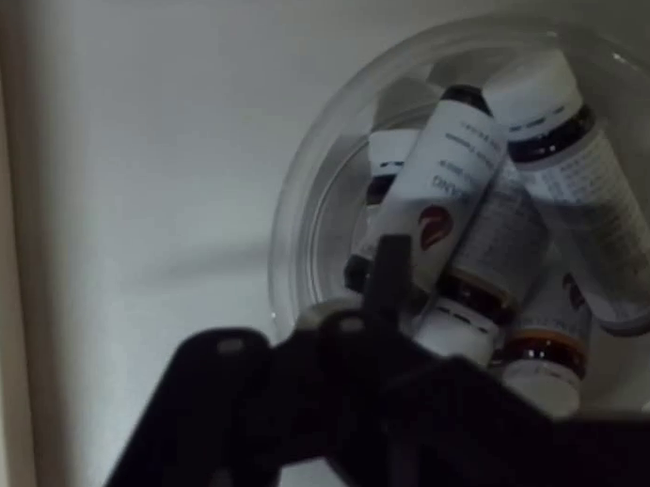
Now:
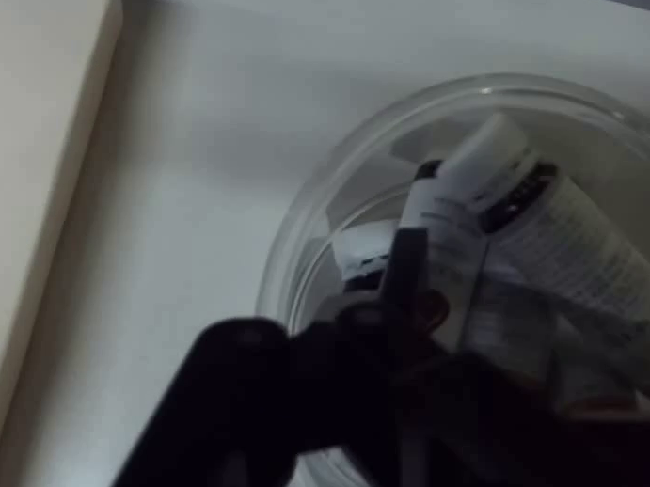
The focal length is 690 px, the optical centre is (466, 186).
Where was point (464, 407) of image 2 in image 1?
on the gripper
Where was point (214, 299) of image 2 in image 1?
[178, 237]
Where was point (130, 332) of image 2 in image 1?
[111, 286]
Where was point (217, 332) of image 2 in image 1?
on the gripper
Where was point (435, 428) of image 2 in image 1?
on the gripper
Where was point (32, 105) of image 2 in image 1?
out of view
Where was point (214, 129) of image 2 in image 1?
[122, 77]
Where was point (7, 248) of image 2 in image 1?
out of view
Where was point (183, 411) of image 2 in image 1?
on the gripper
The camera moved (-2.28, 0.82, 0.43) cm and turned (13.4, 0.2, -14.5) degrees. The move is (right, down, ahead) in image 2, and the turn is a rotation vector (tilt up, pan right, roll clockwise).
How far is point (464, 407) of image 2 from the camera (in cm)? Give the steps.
Same point in image 1: it moves with the camera, so can't triangulate
Estimated depth ≈ 8.9 cm
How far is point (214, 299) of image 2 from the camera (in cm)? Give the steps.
Same point in image 1: (178, 237)
Lens distortion: small
Corrected for the turn = (178, 237) rotated by (-13.4, -0.2, 14.5) degrees = (141, 325)
Parallax in x = 141 - 214 = -73 px
Pixels from centre = 141 - 466 = -325 px
Depth = (focal length × move right - pixels from centre × move ahead) / parallax = (690 × (-2.28) - (-325) × 0.43) / (-73) = (-1573.2 - (-139.75)) / (-73) = -1433.45 / (-73) = 19.6 cm
